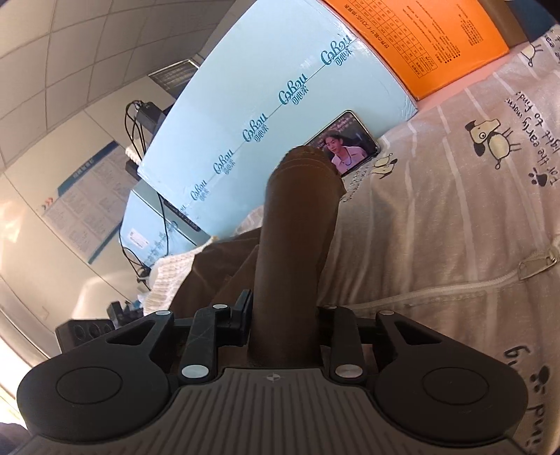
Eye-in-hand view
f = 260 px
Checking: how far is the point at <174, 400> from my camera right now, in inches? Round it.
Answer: 2
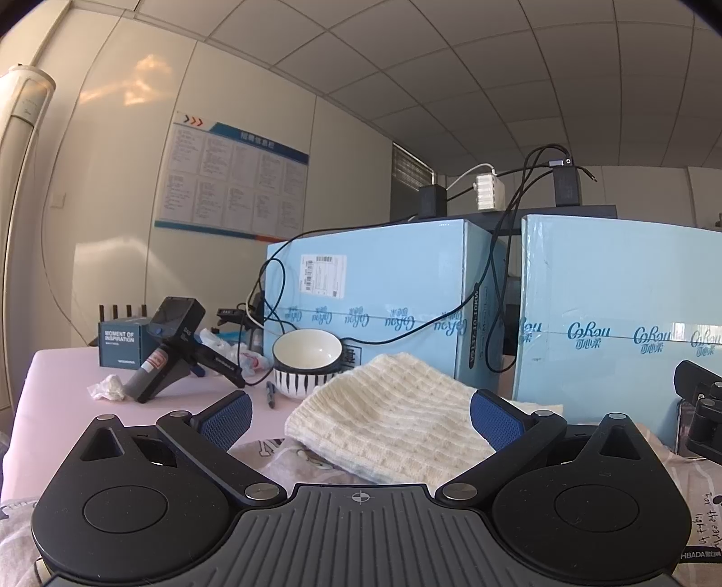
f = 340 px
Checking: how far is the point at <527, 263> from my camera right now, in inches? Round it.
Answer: 14
